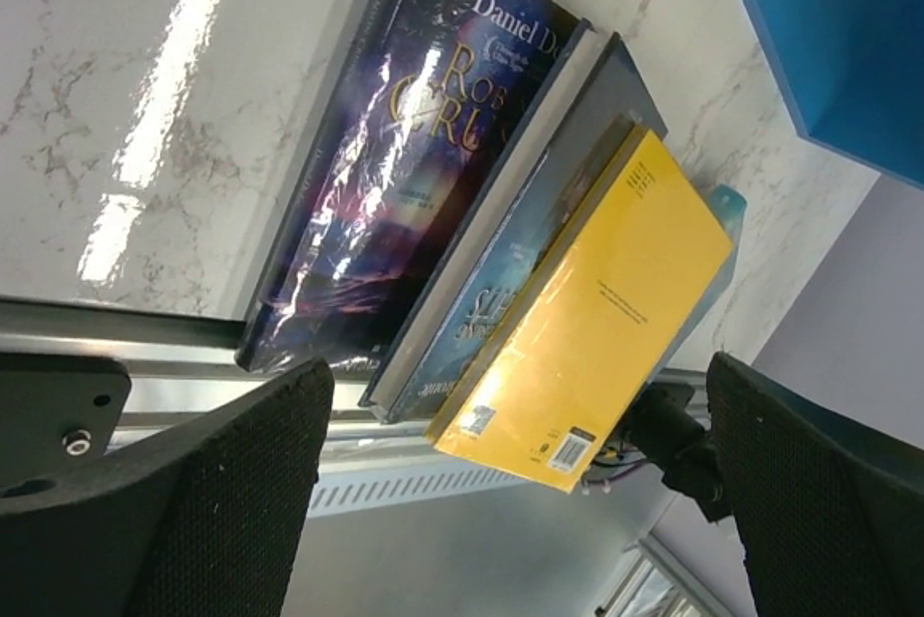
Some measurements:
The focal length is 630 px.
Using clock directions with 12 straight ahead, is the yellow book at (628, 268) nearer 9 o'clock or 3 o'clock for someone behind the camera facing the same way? 3 o'clock
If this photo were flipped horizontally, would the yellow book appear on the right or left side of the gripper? left
